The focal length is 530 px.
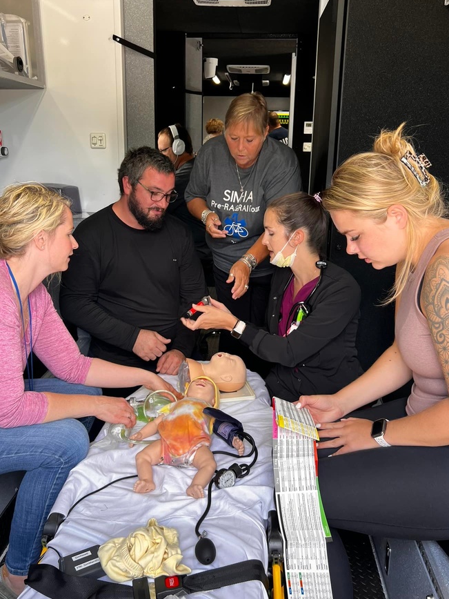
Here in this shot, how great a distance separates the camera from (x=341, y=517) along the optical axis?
133 centimetres

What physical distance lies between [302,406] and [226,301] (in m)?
1.21

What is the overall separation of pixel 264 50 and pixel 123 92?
3.41 metres

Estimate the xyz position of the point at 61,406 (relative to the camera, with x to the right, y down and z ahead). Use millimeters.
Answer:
(-482, 315, 1559)

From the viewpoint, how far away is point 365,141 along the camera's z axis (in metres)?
2.41

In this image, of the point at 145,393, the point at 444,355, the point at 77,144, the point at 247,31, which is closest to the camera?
the point at 444,355

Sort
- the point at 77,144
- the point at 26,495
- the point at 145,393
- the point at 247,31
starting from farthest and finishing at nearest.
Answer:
1. the point at 247,31
2. the point at 77,144
3. the point at 145,393
4. the point at 26,495

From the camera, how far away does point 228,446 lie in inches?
60.6

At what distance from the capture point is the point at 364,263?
8.22 feet

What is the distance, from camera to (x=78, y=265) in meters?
2.31

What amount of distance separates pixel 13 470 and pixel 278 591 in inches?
32.6

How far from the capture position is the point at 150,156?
2296 millimetres

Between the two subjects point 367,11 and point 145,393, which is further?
point 367,11

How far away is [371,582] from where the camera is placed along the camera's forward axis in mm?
1785

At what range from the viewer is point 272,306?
7.28 feet

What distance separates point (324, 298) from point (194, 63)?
184 inches

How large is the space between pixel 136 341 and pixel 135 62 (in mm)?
2178

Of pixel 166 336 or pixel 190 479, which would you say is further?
pixel 166 336

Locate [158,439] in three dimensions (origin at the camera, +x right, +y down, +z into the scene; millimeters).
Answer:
(-192, 404, 1526)

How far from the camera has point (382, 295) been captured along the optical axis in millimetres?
2564

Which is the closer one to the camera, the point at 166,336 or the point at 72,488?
the point at 72,488

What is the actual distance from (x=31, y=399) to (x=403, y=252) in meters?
1.11

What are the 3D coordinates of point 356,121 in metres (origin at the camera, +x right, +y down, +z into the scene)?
(0.60, -0.81, 2.39)
